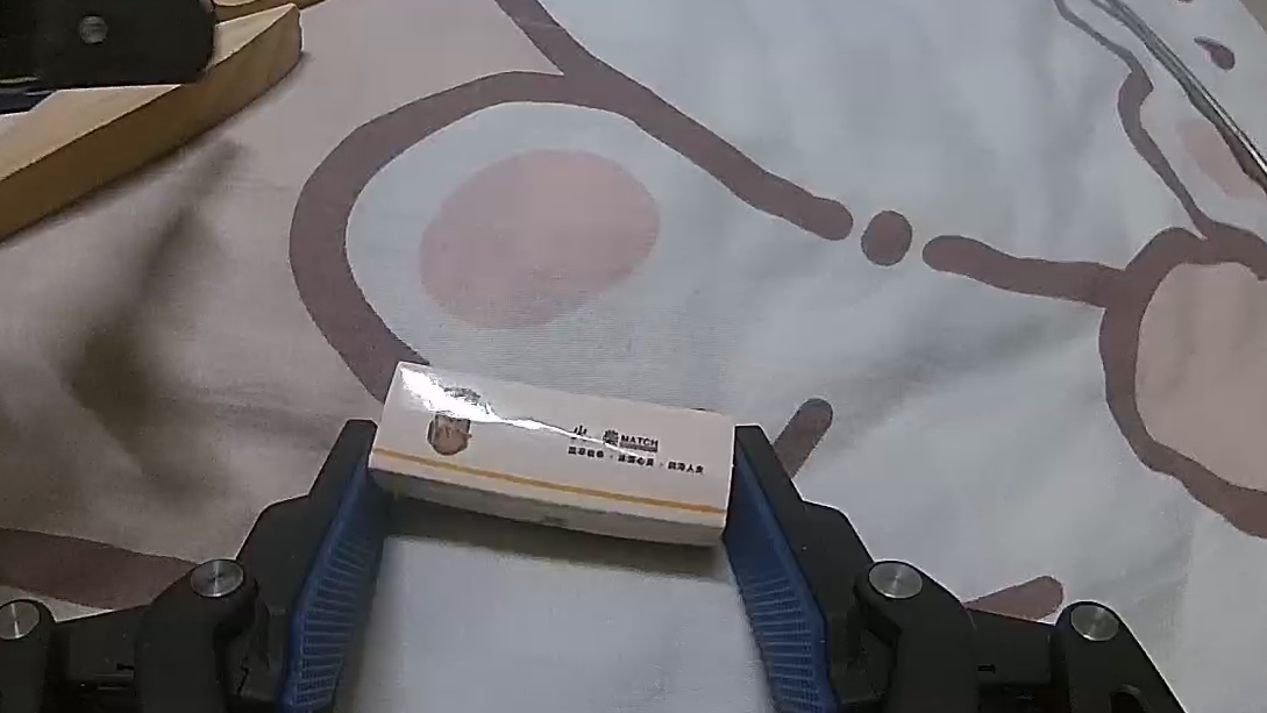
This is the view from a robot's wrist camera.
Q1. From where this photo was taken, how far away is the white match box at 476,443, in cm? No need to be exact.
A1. 10

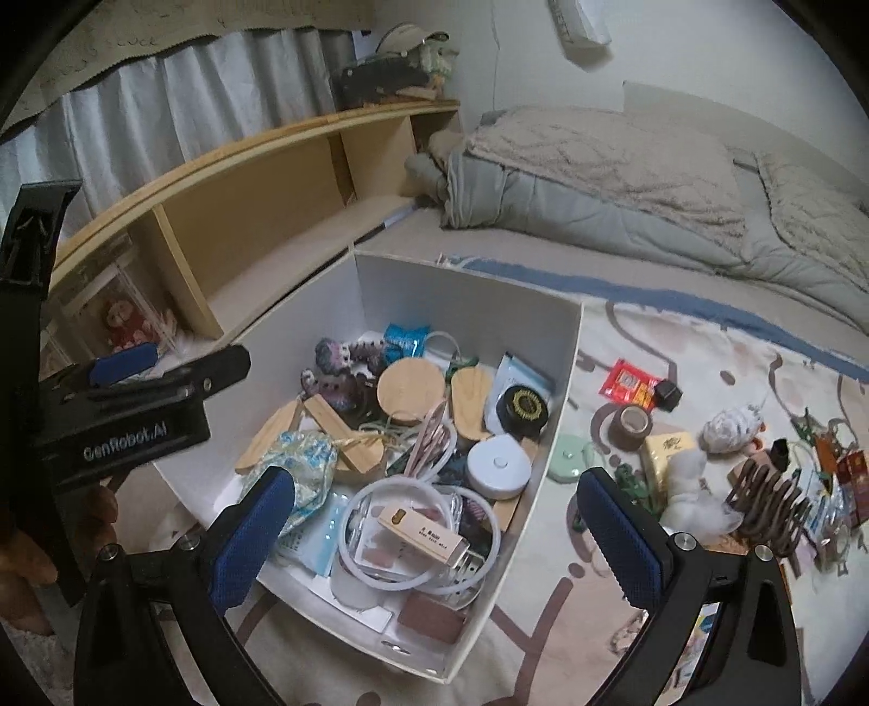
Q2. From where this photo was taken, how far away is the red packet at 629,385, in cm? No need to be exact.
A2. 33

